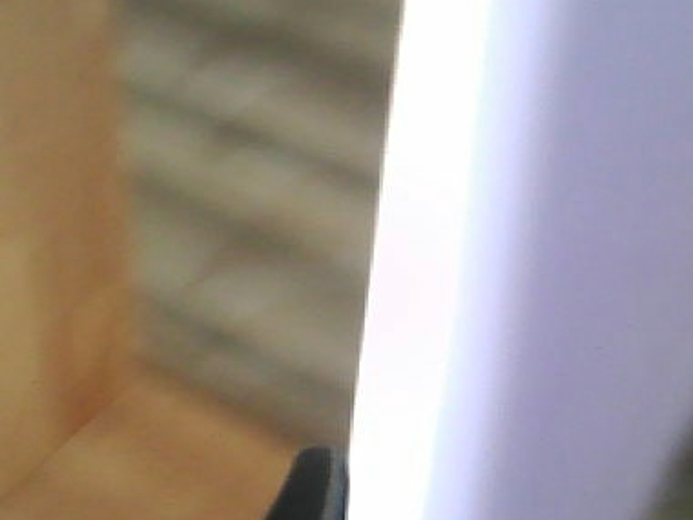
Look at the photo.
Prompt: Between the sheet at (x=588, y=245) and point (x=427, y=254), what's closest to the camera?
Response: point (x=427, y=254)

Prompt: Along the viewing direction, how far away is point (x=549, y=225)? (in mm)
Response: 163 mm

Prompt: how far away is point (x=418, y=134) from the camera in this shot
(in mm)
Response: 142 mm

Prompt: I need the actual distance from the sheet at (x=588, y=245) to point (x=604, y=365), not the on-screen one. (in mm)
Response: 68 mm

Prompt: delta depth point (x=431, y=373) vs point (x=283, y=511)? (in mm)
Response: 45 mm

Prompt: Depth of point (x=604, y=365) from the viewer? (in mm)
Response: 245 mm

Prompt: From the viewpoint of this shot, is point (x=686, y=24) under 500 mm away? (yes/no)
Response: yes

